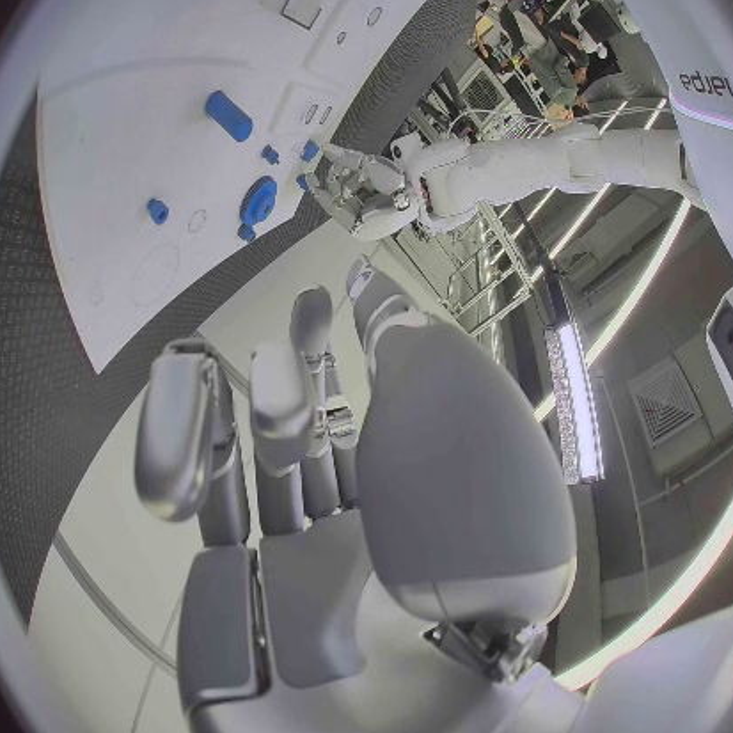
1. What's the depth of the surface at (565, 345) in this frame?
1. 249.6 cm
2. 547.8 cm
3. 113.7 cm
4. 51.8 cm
4
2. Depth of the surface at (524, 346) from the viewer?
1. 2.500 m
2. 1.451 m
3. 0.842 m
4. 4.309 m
1
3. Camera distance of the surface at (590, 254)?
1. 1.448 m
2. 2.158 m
2
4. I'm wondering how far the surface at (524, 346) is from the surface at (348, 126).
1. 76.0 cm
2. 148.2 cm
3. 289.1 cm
3
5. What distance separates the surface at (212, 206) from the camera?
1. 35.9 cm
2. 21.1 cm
2
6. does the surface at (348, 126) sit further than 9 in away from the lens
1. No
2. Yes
2
